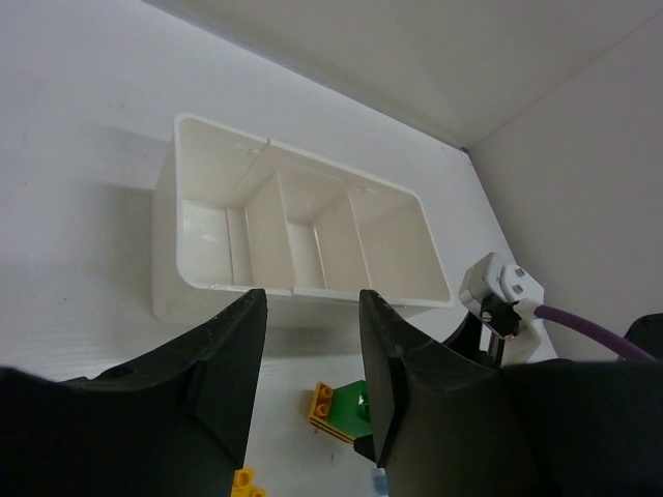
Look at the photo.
State whether the green lego appears left or right of the gripper.
A. left
B. right
Answer:
B. right
Estimate how far from the lens the green lego is.
A. 326 mm
B. 149 mm
Answer:
A. 326 mm
